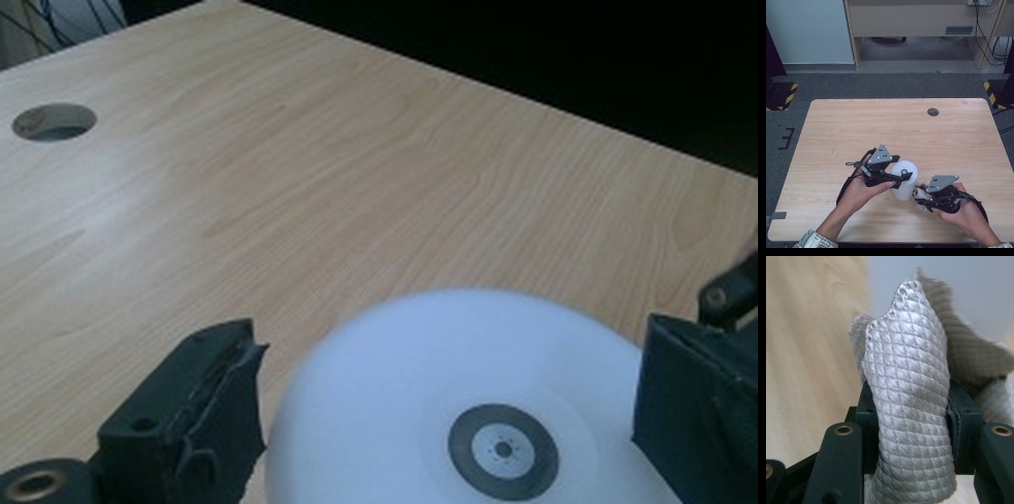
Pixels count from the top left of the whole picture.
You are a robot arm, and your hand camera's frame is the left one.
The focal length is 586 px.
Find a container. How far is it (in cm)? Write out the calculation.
Location: (503, 486)
Endpoints: (268, 468), (652, 468)
Size in the image = 652 - 268 = 384 px
Real size ≈ 6.0 cm
Distance = focal length × real size / size in the image = 586 × 6.0 / 384 = 9.2 cm
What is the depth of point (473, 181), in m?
0.371
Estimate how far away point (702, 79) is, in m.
0.463
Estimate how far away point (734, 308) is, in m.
0.165
